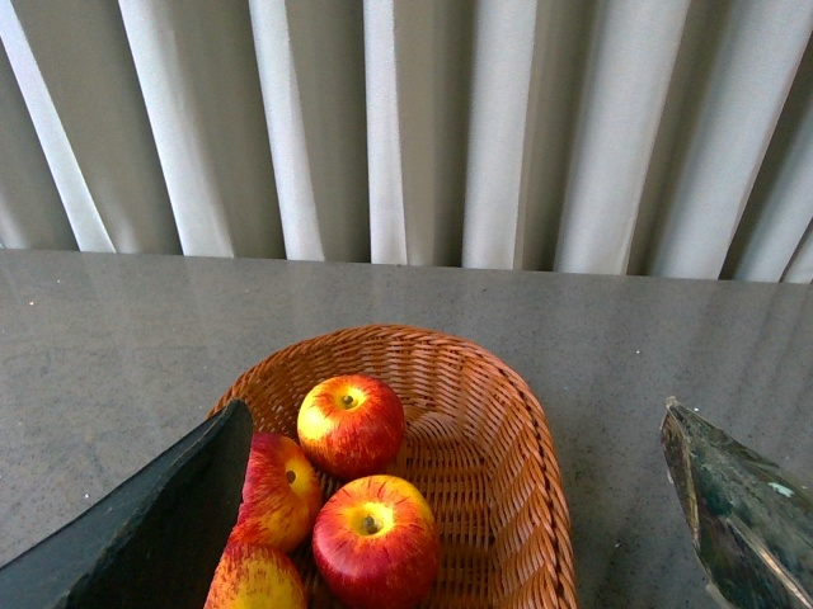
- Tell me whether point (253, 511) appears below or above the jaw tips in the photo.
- below
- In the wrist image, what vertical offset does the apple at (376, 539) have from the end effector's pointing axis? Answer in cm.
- 16.1 centimeters down
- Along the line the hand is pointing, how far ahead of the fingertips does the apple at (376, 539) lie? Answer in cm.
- 8.8 centimeters
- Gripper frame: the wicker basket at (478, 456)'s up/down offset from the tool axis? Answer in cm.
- 21.8 centimeters down
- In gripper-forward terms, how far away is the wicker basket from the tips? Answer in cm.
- 20.1 centimeters
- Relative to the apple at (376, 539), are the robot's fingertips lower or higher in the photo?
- higher
